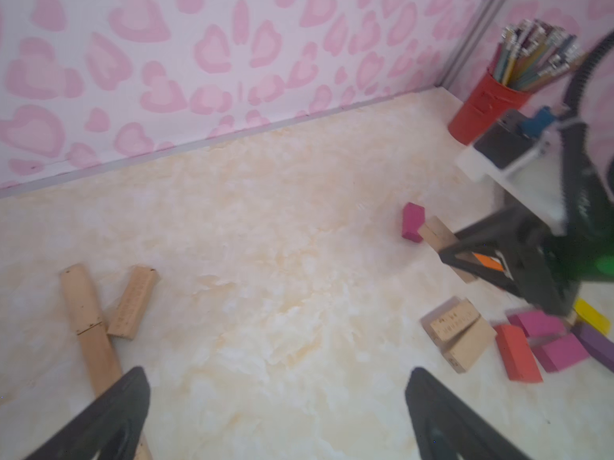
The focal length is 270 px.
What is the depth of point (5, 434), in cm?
23.5
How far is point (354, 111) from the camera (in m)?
0.575
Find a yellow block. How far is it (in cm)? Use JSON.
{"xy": [589, 314], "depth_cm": 36.1}
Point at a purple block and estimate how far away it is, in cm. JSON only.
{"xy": [562, 352], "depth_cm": 32.7}
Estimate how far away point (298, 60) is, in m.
0.472
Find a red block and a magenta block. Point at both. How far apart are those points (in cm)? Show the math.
Red block: pixel (520, 365), depth ≈ 31.2 cm
Magenta block: pixel (539, 324), depth ≈ 34.4 cm
Offset in the image plane ≈ 6.4 cm
Depth offset = 34.4 - 31.2 = 3.2 cm
Total distance = √(offset in the image plane² + depth offset²) = √(6.4² + 3.2²) = 7.2 cm
